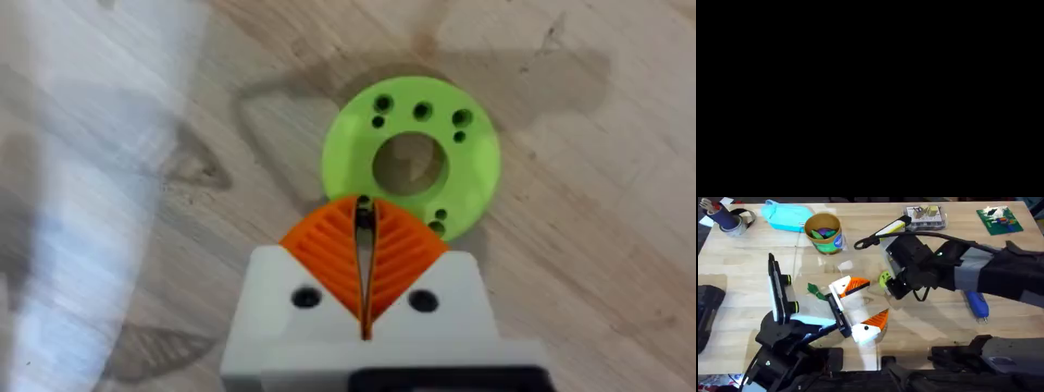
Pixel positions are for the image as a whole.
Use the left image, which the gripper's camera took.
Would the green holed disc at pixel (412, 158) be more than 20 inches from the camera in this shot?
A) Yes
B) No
B)
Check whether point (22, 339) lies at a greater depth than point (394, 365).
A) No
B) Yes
B)
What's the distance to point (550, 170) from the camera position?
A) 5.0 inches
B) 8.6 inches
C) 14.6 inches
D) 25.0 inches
B)
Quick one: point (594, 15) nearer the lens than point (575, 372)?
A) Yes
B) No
A)
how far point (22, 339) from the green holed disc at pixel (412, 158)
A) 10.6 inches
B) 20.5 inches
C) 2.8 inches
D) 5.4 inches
A)
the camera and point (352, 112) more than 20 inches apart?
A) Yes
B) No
B)
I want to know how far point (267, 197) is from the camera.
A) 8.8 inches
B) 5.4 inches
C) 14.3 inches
A)
